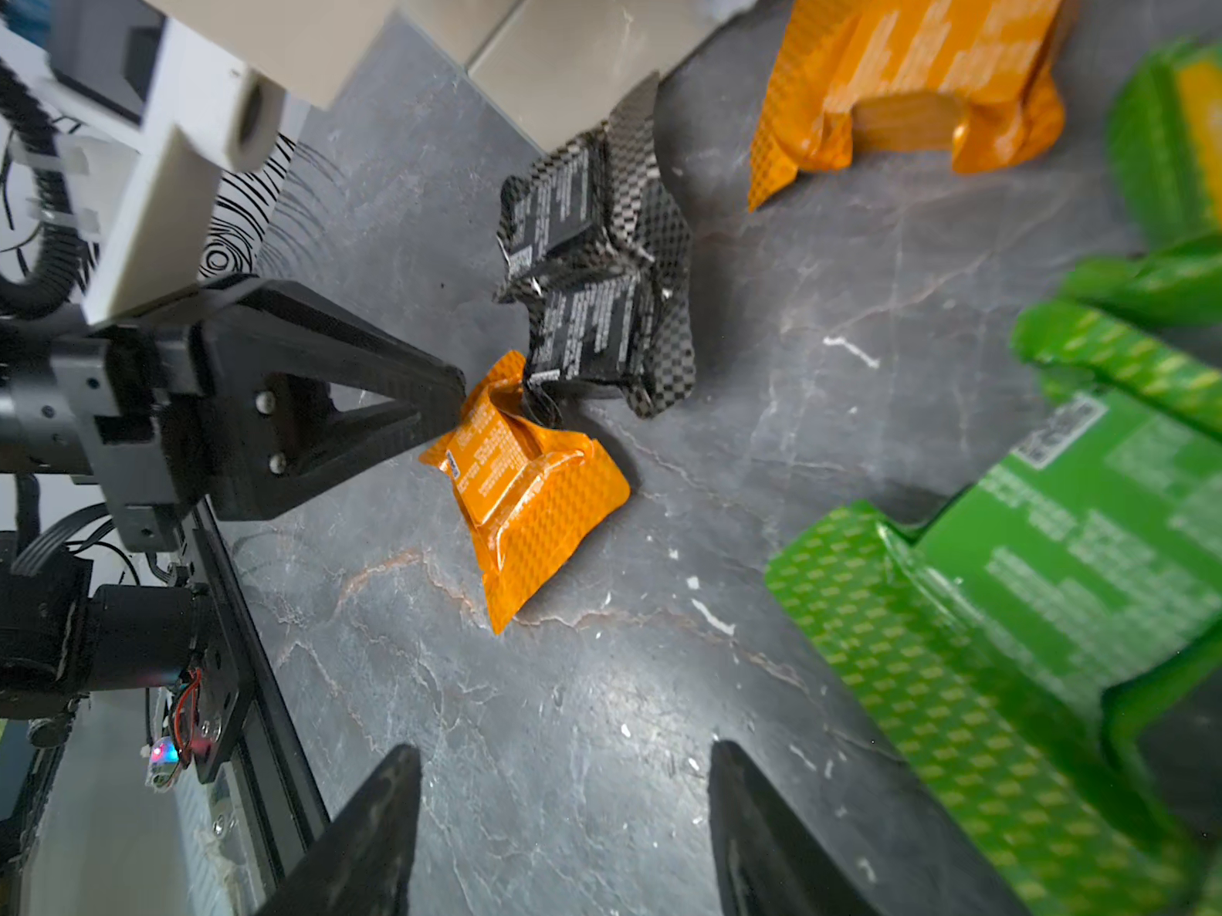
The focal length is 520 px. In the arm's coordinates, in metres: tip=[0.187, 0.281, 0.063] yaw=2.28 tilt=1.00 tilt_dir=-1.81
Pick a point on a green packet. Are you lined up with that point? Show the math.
Green packet: pixel (1016, 628)
Where the gripper would land if lowered straight down: (712, 719)
Gap right in the image ≈ 0.066 m
Gap up in the image ≈ 0.023 m
Image right, in the arm's axes = (cos(yaw), sin(yaw)) = (cos(2.28), sin(2.28)) = (-0.651, 0.759)
Image up, in the arm's axes = (-sin(yaw), cos(yaw)) = (-0.759, -0.651)
Move = gap right × image right + gap up × image up = 0.066 × (-0.651, 0.759) + 0.023 × (-0.759, -0.651) = (-0.060, 0.035) m
Target = tip + move = (0.187, 0.281) + (-0.060, 0.035) = (0.127, 0.316) m
Length of the move = √((-0.060)² + 0.035²) = 0.069 m
Lined up (within 0.02 m)? 0.069 ≥ 0.02, so no
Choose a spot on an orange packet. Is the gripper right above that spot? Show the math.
Orange packet: pixel (537, 480)
Where the gripper would land if lowered straight down: (712, 719)
Gap right in the image ≈ -0.050 m
Gap up in the image ≈ 0.065 m
Image right, in the arm's axes = (cos(yaw), sin(yaw)) = (cos(2.28), sin(2.28)) = (-0.651, 0.759)
Image up, in the arm's axes = (-sin(yaw), cos(yaw)) = (-0.759, -0.651)
Move = gap right × image right + gap up × image up = -0.050 × (-0.651, 0.759) + 0.065 × (-0.759, -0.651) = (-0.017, -0.080) m
Target = tip + move = (0.187, 0.281) + (-0.017, -0.080) = (0.170, 0.201) m
Length of the move = √((-0.017)² + (-0.080)²) = 0.082 m
Lined up (within 0.02 m)? 0.082 ≥ 0.02, so no
